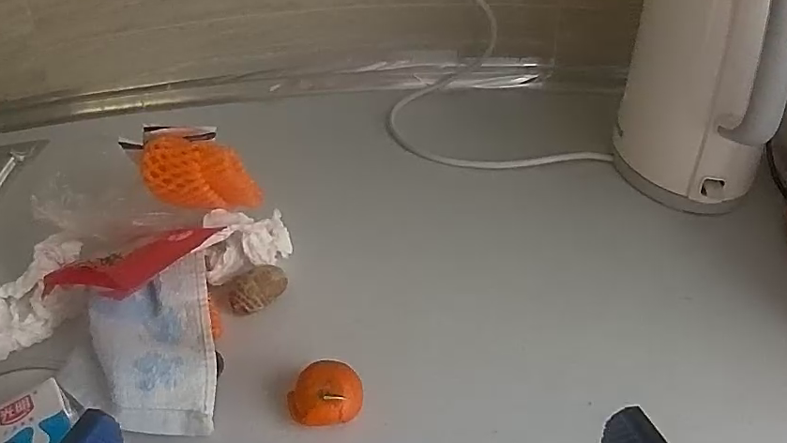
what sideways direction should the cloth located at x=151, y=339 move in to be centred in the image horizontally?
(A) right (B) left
(A) right
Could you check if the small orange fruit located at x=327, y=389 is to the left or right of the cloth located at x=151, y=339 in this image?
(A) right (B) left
(A) right
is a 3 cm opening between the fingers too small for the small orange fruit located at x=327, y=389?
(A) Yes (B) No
(A) Yes
